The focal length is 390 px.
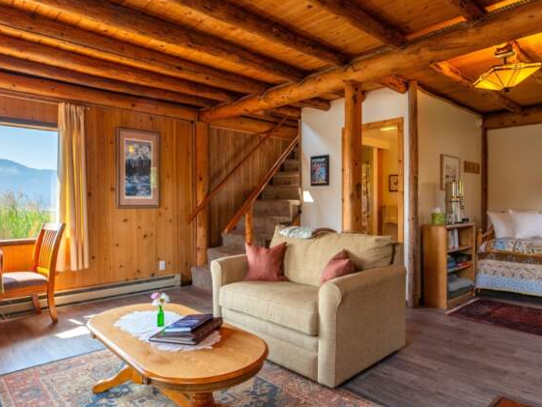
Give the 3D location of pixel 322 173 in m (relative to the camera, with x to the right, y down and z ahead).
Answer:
(0.73, -0.43, 5.47)

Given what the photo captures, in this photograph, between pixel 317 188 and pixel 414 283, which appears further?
pixel 317 188

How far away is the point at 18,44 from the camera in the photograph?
3.51 m

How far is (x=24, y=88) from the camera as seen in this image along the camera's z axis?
14.0ft

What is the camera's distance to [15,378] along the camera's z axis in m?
2.80

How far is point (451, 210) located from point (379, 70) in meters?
2.57

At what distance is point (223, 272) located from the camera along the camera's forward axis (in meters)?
3.49

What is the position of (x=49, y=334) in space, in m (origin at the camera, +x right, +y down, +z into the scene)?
(-1.97, 1.17, 3.68)

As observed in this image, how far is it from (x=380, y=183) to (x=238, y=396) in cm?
665

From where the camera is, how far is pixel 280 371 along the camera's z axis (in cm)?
283

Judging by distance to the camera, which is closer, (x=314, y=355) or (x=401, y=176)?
(x=314, y=355)

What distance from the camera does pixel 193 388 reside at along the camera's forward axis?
1773 millimetres

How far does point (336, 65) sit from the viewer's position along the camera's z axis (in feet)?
12.5

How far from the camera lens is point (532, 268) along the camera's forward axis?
467 centimetres

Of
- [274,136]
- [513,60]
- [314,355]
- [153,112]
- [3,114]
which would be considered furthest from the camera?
[274,136]

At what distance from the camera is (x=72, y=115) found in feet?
15.2

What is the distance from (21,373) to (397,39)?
3841 mm

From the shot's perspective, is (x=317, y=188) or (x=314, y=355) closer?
(x=314, y=355)

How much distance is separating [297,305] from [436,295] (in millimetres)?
2439

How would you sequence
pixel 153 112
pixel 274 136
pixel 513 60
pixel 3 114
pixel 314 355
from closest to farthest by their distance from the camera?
pixel 314 355, pixel 513 60, pixel 3 114, pixel 153 112, pixel 274 136

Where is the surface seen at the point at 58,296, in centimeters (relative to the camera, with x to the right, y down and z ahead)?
(-240, 104, 463)

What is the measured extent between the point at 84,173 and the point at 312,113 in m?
3.11

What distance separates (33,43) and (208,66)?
1615mm
